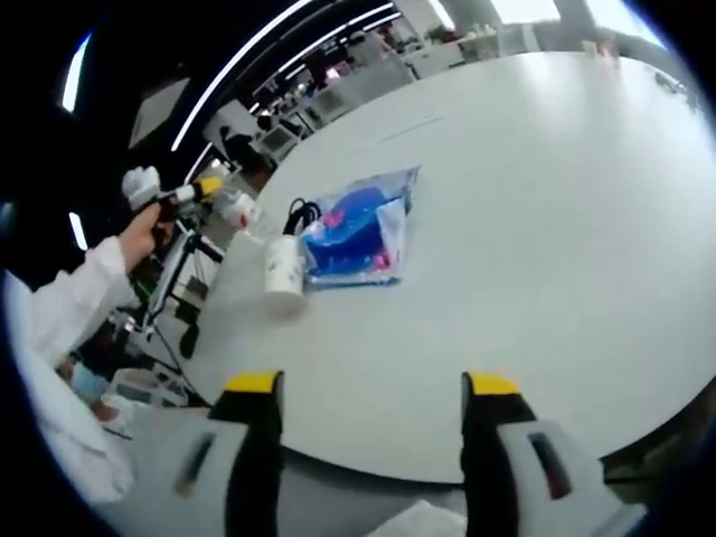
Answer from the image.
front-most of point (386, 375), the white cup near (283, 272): point (386, 375)
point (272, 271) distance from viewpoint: 27.8 cm
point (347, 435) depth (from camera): 17.0 cm
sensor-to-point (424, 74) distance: 200.1 cm
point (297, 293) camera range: 27.4 cm
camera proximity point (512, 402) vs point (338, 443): point (512, 402)
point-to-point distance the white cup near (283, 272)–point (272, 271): 1.6 cm
